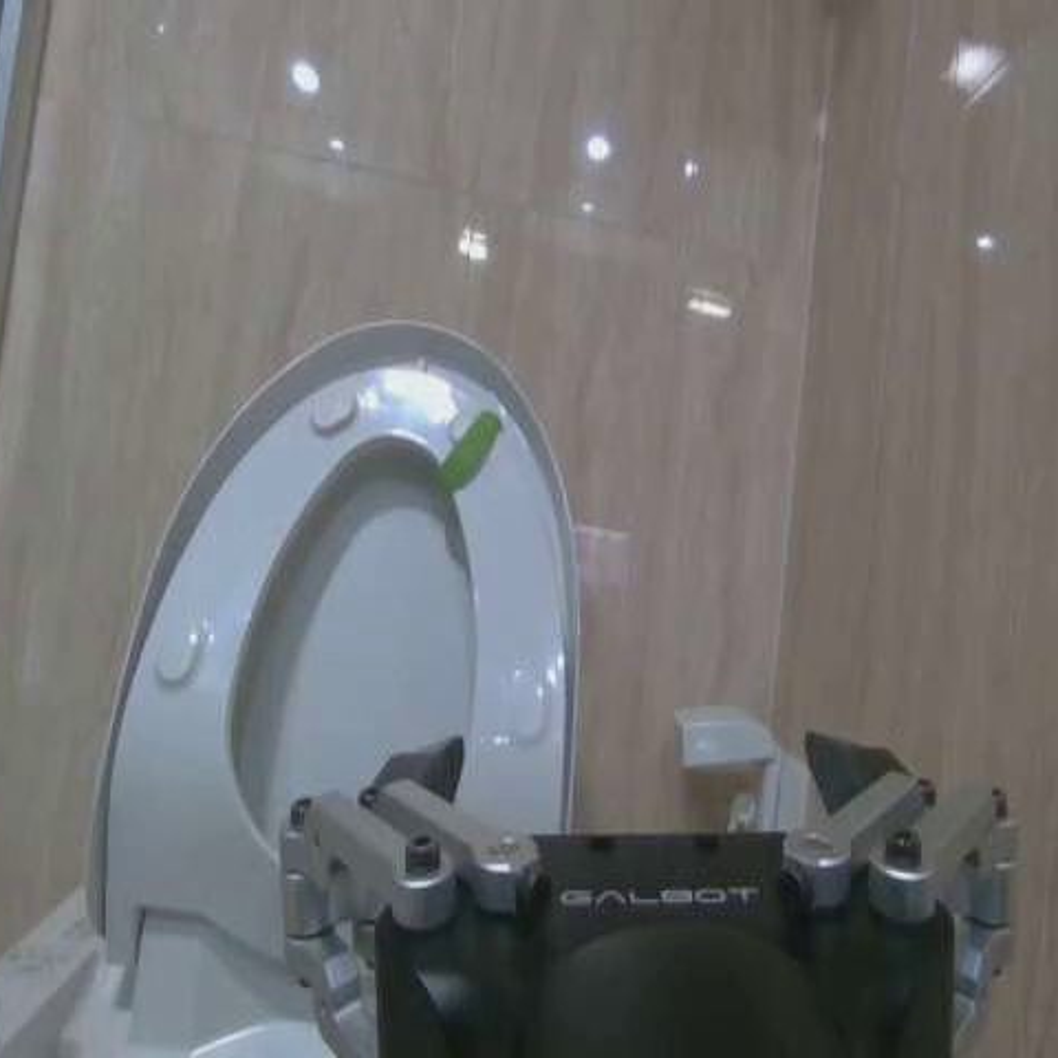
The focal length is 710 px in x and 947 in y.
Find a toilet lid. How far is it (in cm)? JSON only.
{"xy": [366, 549], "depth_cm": 69.5}
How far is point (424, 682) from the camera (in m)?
0.68
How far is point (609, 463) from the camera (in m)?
0.94
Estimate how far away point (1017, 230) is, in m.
0.58
